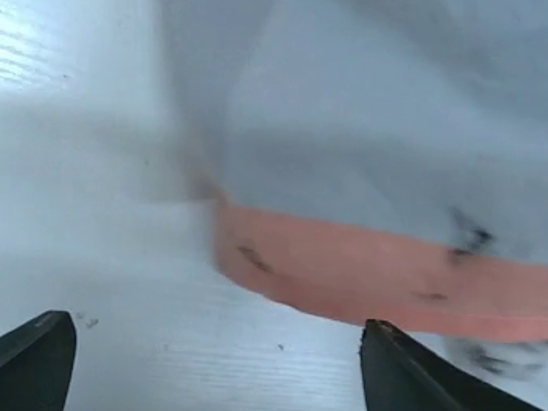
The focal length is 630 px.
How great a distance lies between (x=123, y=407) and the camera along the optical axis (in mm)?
226

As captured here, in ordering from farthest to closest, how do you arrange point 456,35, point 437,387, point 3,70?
point 456,35
point 3,70
point 437,387

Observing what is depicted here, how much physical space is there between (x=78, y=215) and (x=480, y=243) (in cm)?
16.6

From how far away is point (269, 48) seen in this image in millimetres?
231

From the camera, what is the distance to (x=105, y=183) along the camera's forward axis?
214mm

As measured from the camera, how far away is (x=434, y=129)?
259 millimetres

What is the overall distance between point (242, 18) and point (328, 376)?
14.8 cm

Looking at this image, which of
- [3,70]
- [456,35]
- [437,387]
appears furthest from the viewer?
[456,35]

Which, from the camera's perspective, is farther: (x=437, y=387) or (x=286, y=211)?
(x=286, y=211)

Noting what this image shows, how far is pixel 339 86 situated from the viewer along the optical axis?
9.54 inches

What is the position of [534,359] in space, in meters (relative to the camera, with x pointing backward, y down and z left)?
(-0.286, 0.071, -0.119)

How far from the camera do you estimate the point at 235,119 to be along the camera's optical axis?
0.23 m

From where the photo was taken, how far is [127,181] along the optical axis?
0.711 feet

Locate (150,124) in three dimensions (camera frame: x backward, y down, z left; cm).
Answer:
(-21.8, -2.8, 4.3)

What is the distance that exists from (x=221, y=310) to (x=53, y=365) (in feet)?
0.38

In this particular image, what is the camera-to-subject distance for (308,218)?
0.24 m

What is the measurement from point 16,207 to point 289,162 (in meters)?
0.10

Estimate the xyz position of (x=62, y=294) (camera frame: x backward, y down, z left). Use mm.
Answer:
(-212, 31, 74)

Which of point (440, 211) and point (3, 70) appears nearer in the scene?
point (3, 70)

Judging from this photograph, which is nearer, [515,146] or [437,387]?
[437,387]

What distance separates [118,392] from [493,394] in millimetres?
164

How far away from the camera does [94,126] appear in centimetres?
21.0

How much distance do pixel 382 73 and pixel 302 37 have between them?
0.04 m
